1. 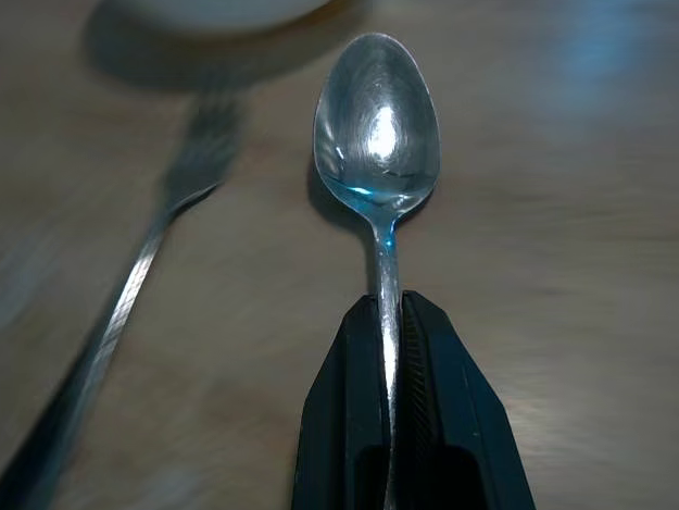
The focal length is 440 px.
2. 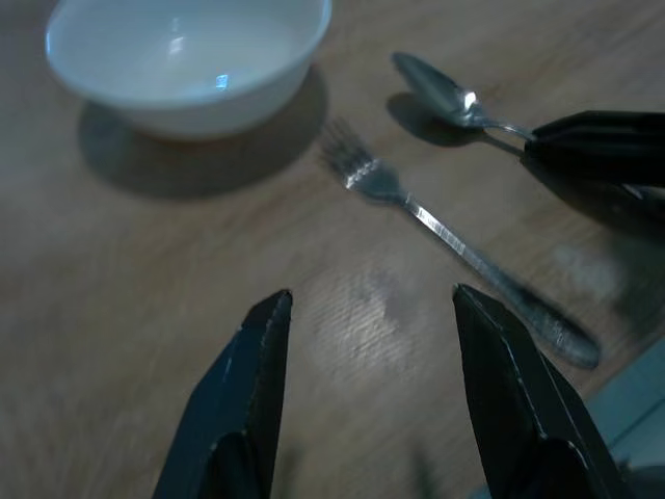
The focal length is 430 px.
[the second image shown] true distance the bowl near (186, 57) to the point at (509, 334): 262 mm
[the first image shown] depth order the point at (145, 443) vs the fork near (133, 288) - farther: the fork near (133, 288)
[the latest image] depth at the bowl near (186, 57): 266 mm
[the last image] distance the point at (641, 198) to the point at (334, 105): 180 mm
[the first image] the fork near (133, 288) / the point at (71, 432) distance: 40 mm
